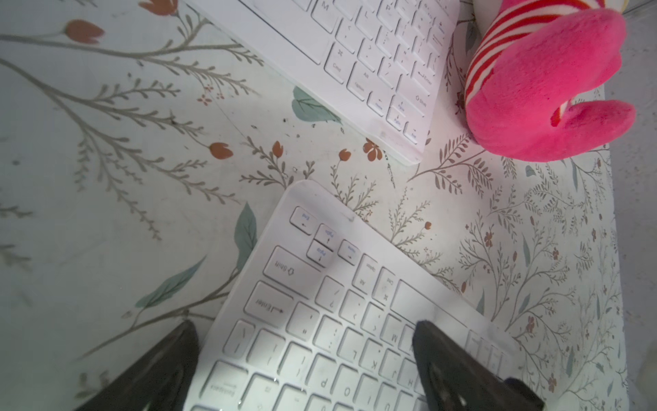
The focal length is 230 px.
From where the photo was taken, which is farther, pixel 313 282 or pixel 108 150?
pixel 313 282

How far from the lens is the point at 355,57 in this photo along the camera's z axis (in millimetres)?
129

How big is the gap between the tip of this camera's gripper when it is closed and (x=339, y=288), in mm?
27

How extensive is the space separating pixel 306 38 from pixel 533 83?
0.14 m

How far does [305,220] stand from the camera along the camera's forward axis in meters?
0.11

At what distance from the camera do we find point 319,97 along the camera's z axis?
11.8 cm

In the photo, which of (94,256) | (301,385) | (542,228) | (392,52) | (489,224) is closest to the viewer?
(94,256)

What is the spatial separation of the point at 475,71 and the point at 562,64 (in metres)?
0.05

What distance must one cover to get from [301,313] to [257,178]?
0.203 ft

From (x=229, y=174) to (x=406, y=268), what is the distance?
112mm

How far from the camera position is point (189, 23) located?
94 millimetres

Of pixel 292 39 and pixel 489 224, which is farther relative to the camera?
pixel 489 224

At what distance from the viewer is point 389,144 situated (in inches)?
5.36

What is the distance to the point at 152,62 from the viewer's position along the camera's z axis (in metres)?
0.09

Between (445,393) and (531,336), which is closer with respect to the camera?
(445,393)

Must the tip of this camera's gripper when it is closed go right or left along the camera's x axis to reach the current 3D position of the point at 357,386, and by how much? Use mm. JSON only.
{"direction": "right", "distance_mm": 23}

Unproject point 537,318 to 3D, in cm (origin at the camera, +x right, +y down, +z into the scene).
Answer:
(20.3, 9.7, 20.6)

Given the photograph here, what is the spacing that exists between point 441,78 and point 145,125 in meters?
0.18

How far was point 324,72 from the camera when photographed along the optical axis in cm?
12.0

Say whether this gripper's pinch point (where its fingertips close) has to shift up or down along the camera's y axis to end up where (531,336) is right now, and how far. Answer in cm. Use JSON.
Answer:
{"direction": "down", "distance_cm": 5.8}

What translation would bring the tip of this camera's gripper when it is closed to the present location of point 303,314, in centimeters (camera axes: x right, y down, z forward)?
(-0.4, -0.2, 1.2)

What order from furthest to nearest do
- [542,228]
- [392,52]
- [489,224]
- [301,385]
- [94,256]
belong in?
[542,228]
[489,224]
[392,52]
[301,385]
[94,256]

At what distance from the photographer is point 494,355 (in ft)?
0.57

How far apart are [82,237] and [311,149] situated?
9.3 cm

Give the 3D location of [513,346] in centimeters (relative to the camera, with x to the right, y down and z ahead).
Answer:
(16.4, 10.9, 18.6)

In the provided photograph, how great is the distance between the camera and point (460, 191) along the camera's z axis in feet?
0.55

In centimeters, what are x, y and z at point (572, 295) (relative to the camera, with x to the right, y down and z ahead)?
(27.4, 9.0, 24.1)
